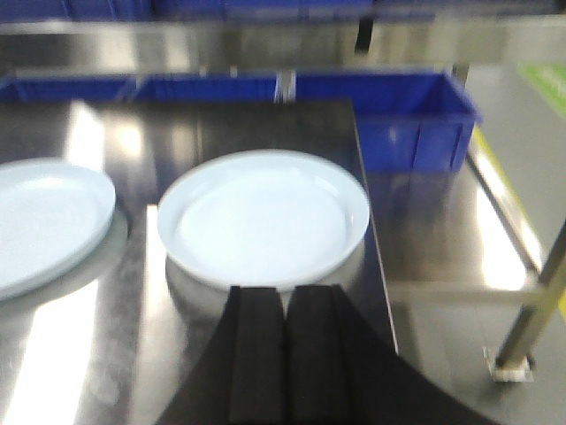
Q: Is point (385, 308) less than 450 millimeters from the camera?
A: Yes.
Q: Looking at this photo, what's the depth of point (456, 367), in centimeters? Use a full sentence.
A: The camera sees point (456, 367) at a depth of 110.2 centimeters.
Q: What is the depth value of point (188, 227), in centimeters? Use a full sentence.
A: Point (188, 227) lies at roughly 39.1 centimeters from the camera.
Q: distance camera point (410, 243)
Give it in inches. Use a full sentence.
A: Point (410, 243) sits 38.2 inches from the camera.
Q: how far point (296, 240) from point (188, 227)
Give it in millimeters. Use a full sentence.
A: The distance of point (296, 240) from point (188, 227) is about 98 millimeters.
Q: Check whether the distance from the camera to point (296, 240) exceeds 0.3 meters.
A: Yes.
